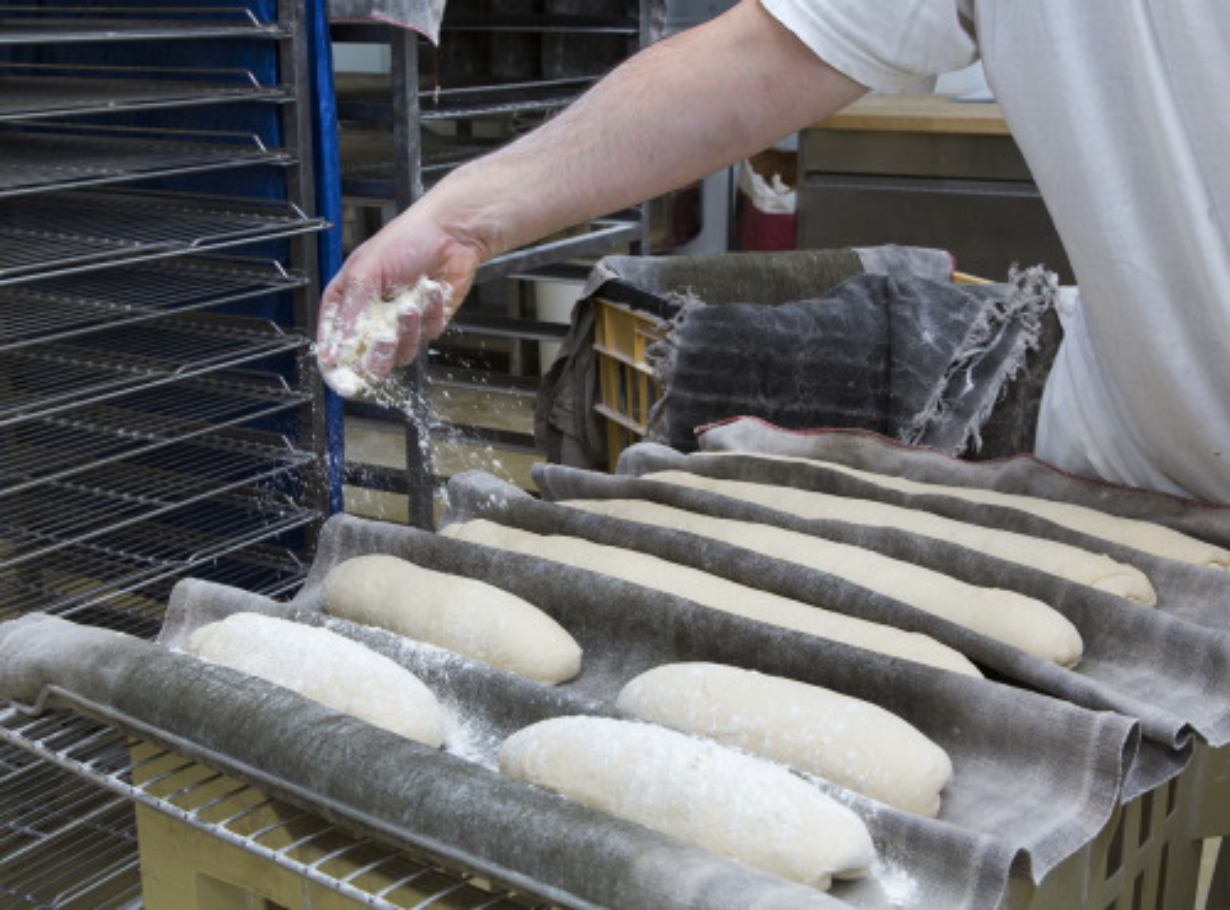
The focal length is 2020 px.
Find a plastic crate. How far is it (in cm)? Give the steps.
Position in the image: (633, 372)
Edges: (599, 387), (982, 279)
Size in the image = sqrt((982 - 599)**2 + (387 - 279)**2) = 398 px
Real size ~ 50.4 cm
Distance from the camera = focal length * real size / size in the image = 2020 * 50.4 / 398 = 255.8 cm
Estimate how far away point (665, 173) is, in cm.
187.6
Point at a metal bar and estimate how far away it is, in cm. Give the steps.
Position in the image: (419, 365)
Edges: (404, 30), (424, 527)
Size in the image = sqrt((424 - 404)**2 + (527 - 30)**2) = 497 px
Real size ~ 68.6 cm
Distance from the camera = focal length * real size / size in the image = 2020 * 68.6 / 497 = 278.8 cm
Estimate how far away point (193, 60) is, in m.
2.742
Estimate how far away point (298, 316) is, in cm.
276.9
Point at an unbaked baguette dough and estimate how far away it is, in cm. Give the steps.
Position in the image: (717, 593)
Edges: (451, 525), (977, 672)
Size in the image = sqrt((977 - 451)**2 + (672 - 525)**2) = 546 px
Real size ~ 48.1 cm
Distance from the camera = focal length * real size / size in the image = 2020 * 48.1 / 546 = 178.0 cm
